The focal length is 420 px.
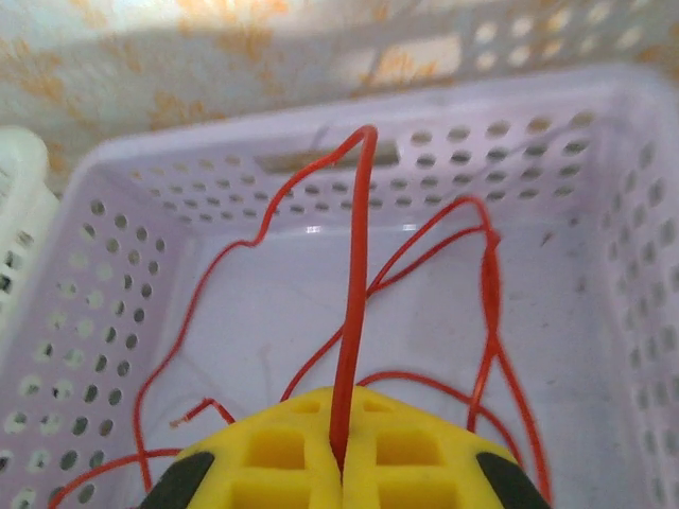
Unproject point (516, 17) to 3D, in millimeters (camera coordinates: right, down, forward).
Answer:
(78, -105, 185)

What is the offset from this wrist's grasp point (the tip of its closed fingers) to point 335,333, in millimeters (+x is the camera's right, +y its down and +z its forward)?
(-4, 7, 119)

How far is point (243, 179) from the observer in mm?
210

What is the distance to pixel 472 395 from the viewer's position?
18.3 centimetres

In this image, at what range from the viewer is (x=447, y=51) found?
0.204 meters

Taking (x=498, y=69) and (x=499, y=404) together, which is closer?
(x=499, y=404)

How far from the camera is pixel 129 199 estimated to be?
226 mm

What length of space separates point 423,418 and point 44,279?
0.595 feet

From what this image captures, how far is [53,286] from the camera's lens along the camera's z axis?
0.185 m

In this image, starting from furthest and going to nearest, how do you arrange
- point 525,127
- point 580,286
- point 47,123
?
point 47,123 > point 580,286 > point 525,127

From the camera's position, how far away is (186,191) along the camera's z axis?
0.223 metres

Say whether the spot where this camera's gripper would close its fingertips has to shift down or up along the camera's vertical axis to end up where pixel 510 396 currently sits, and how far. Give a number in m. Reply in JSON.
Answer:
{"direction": "down", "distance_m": 0.028}

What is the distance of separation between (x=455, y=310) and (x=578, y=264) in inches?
2.38

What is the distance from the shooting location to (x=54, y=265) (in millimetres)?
185

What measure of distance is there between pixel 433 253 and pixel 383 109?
0.271 ft

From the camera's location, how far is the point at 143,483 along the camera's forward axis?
207 millimetres

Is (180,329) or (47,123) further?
(47,123)

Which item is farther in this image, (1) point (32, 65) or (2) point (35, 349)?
(1) point (32, 65)

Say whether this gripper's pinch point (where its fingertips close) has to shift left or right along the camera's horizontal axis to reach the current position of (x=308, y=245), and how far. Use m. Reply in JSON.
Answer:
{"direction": "left", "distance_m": 0.021}

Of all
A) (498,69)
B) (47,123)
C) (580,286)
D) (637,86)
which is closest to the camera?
(637,86)

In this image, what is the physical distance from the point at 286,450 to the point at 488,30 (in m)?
0.199

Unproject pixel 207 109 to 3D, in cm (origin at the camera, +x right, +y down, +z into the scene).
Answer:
(-8.5, -8.8, 25.8)

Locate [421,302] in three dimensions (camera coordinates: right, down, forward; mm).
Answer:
(39, 26, 207)

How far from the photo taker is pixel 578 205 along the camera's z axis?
0.189 m

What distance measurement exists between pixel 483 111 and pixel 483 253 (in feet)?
0.255

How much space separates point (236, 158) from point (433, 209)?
10.1cm

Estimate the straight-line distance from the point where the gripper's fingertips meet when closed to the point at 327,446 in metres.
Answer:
0.029
